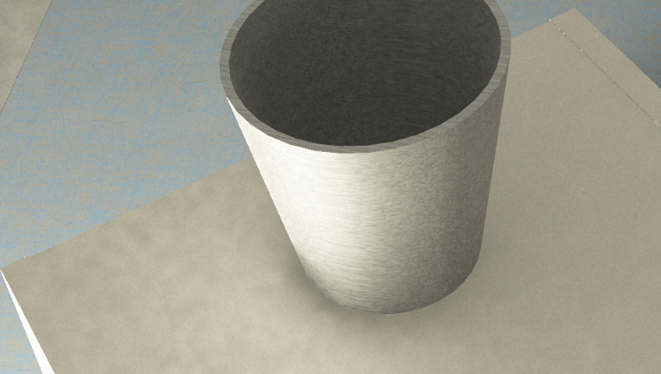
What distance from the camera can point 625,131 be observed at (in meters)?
0.582

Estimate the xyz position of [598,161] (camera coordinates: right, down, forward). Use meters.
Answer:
(0.096, -0.009, 0.573)

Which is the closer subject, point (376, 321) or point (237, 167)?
point (376, 321)

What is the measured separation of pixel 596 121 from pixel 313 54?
116mm

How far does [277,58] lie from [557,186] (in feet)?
0.373

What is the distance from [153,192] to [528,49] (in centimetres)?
61.6

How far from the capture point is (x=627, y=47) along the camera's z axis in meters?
1.243

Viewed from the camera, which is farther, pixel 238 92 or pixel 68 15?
pixel 68 15

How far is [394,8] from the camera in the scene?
531mm

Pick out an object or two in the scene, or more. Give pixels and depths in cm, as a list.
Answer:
- cup (368, 93): 55.2 cm

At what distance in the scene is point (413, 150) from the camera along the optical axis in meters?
0.465

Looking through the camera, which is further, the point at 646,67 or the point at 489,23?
the point at 646,67

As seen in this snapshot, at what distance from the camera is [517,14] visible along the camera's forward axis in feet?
4.214

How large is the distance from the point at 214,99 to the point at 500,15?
775 millimetres

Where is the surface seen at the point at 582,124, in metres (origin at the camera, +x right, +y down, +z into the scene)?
(0.092, -0.023, 0.587)

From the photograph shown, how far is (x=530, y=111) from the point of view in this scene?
1.952 ft

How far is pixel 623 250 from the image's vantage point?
1.783 ft

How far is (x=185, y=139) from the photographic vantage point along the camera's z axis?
123.0cm
